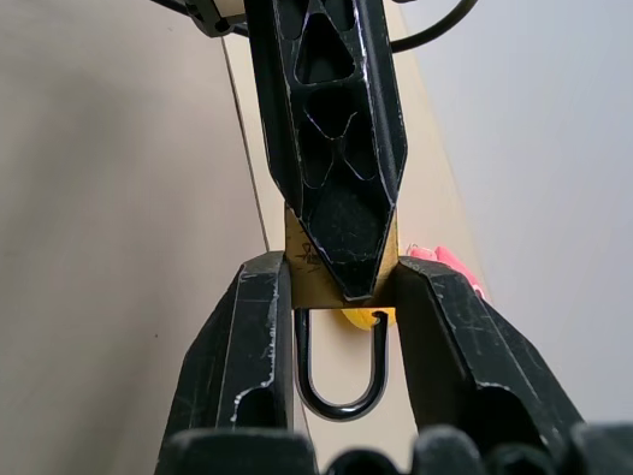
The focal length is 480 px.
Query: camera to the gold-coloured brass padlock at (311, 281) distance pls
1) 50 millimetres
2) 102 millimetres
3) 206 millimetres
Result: 2
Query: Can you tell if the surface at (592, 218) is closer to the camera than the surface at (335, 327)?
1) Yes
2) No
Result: 2
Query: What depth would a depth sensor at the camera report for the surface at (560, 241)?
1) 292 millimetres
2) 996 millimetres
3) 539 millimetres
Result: 3
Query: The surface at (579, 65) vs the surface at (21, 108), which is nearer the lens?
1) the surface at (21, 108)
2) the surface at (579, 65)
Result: 1
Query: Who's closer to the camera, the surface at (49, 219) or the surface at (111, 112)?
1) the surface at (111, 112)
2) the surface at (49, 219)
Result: 2
